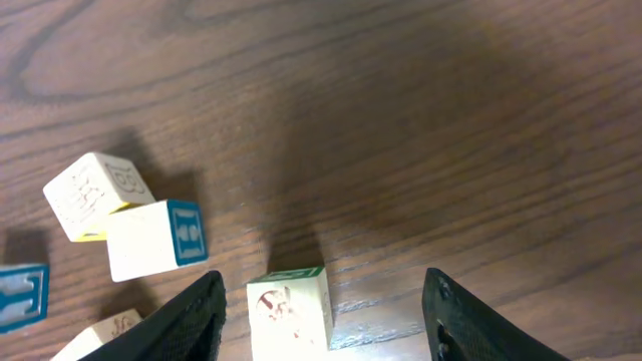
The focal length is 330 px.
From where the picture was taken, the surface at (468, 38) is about 16 centimeters away.
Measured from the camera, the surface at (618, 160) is 15 centimeters away.
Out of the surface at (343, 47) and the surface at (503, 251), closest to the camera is the surface at (503, 251).
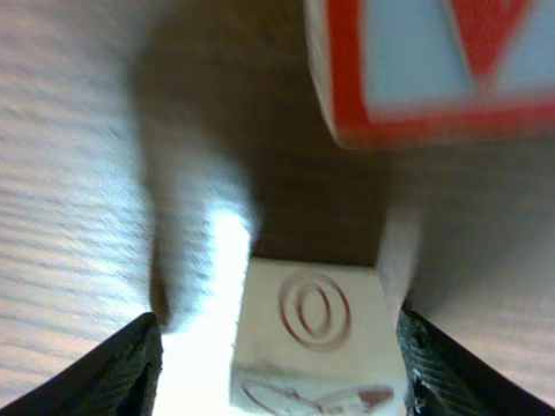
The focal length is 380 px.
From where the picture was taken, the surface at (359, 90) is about 4 centimeters away.
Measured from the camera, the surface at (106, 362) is 7 centimeters away.
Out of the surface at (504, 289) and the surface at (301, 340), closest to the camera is the surface at (301, 340).
